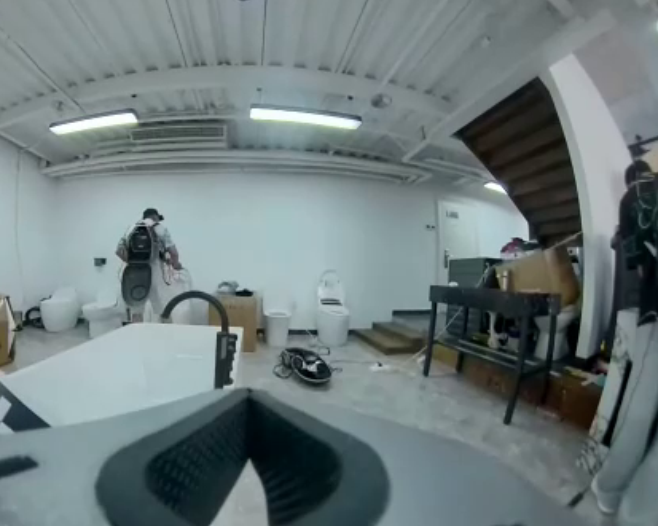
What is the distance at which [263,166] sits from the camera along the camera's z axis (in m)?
3.255

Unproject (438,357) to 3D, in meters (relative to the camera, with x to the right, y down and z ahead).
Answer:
(1.264, 1.021, 2.631)

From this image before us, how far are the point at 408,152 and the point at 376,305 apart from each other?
2.242 meters

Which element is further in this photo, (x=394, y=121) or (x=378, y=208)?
(x=378, y=208)

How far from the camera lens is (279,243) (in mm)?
3362

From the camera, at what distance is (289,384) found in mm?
1877

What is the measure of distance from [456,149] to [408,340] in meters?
2.544

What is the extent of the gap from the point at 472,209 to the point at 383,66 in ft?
11.373

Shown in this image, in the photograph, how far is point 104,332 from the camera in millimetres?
2125

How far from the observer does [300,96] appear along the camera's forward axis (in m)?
2.354

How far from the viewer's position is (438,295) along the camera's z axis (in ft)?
7.123

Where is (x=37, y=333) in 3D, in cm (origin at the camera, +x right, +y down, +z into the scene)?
(-360.9, 91.0, 153.9)

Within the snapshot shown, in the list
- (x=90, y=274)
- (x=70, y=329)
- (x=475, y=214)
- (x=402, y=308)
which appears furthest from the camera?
(x=475, y=214)

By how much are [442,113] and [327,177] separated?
5.797 ft

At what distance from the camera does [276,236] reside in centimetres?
335.0

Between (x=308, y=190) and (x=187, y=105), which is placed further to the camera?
(x=308, y=190)

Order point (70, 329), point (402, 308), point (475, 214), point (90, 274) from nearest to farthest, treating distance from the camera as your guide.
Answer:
point (70, 329), point (90, 274), point (402, 308), point (475, 214)

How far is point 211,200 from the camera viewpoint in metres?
3.064

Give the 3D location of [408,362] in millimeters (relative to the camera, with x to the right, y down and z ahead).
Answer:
(893, 1046, 2556)

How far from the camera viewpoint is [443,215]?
14.182ft

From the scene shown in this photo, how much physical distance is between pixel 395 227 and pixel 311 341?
2.237m

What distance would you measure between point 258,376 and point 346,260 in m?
2.195
